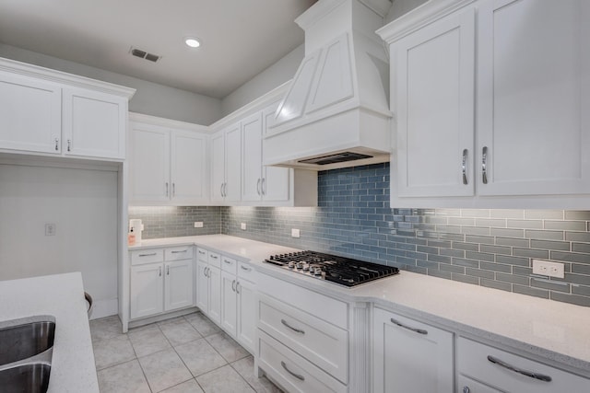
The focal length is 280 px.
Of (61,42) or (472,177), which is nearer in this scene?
(472,177)

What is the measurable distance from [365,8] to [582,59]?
4.61ft

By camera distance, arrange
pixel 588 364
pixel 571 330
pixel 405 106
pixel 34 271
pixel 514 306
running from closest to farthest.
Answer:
pixel 588 364
pixel 571 330
pixel 514 306
pixel 405 106
pixel 34 271

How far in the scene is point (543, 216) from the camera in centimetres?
150

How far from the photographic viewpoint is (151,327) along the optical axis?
3303 mm

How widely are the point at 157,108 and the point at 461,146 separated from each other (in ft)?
12.7

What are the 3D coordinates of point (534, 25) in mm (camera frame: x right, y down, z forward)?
(1060, -760, 1263)

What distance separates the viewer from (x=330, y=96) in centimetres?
189

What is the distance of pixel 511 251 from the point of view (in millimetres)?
1596

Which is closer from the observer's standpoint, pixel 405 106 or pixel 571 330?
pixel 571 330

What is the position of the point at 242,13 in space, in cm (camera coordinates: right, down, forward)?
(-46, -163, 253)

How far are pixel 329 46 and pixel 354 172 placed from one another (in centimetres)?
100

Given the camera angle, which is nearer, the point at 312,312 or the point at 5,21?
the point at 312,312

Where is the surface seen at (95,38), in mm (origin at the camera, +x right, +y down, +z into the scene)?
(-2012, -1598, 2871)

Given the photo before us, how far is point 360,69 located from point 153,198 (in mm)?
2907

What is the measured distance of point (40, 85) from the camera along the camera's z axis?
268 cm

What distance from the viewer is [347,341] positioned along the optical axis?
5.35ft

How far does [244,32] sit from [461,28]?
2.06 metres

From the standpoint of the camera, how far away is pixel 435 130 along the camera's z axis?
5.23 ft

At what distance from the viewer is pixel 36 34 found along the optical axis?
9.18 feet

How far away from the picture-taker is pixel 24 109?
2.62 metres

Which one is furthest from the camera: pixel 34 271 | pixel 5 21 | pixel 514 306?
pixel 34 271

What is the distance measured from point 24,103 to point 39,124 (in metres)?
0.21
